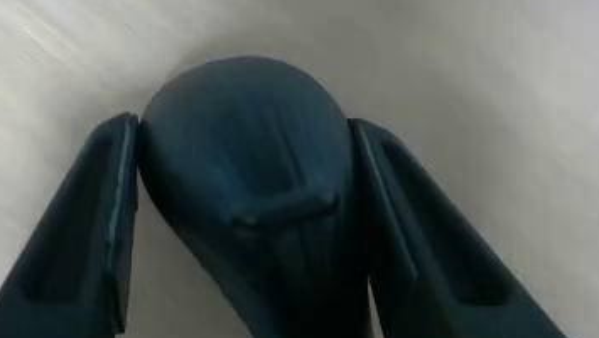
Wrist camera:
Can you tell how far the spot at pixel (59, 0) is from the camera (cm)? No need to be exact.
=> 15 centimeters
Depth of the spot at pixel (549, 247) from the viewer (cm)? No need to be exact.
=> 16 centimeters
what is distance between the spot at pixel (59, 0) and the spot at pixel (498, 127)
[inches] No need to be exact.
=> 5 inches
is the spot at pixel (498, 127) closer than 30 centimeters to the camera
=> yes
